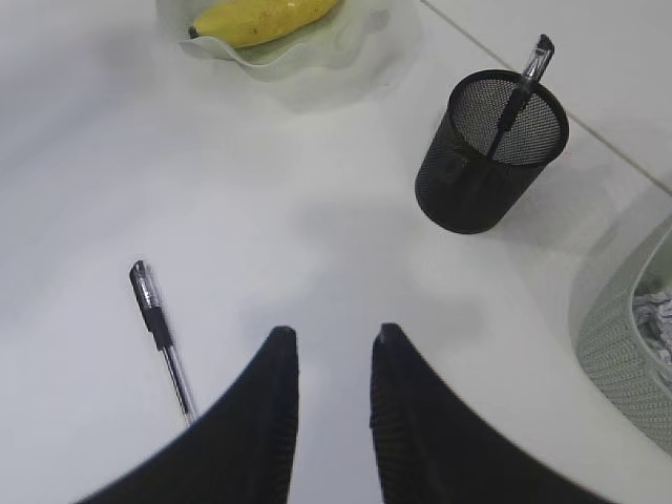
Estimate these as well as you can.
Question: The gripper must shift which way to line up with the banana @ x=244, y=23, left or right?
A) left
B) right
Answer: A

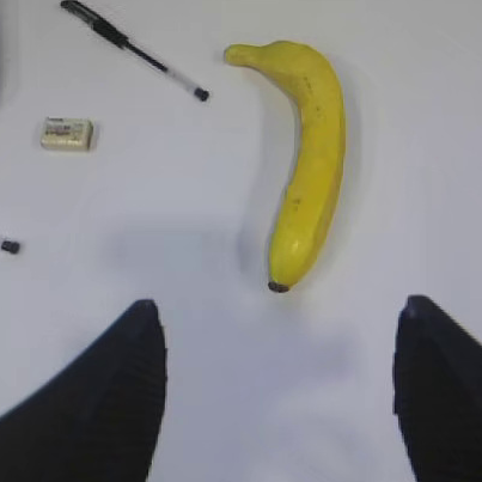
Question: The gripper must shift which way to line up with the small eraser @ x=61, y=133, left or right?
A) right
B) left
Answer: B

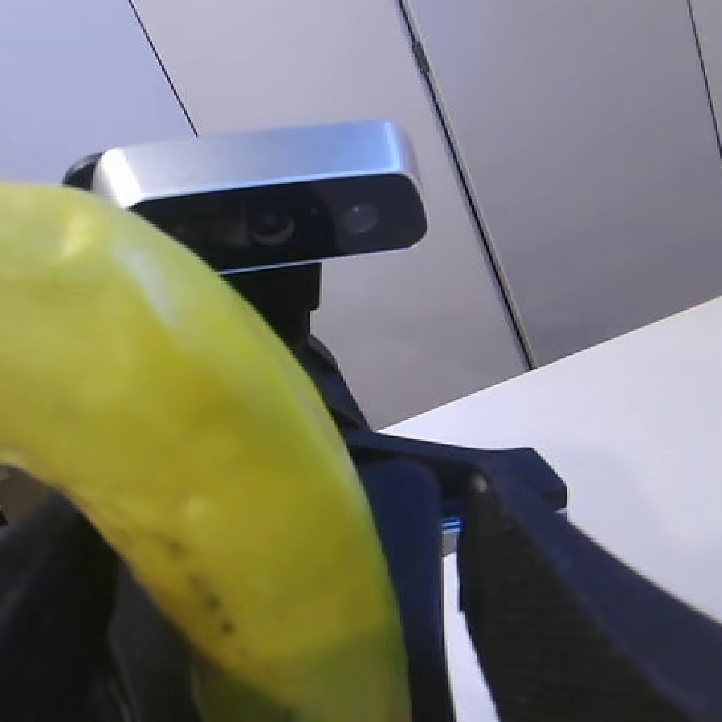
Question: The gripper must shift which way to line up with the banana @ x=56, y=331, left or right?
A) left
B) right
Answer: A

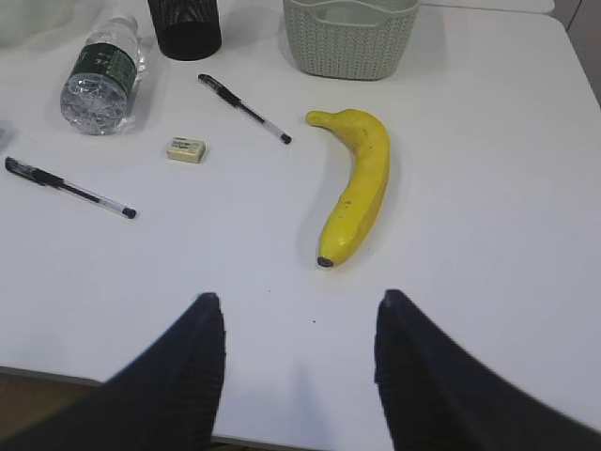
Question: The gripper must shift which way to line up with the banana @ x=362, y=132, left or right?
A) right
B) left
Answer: A

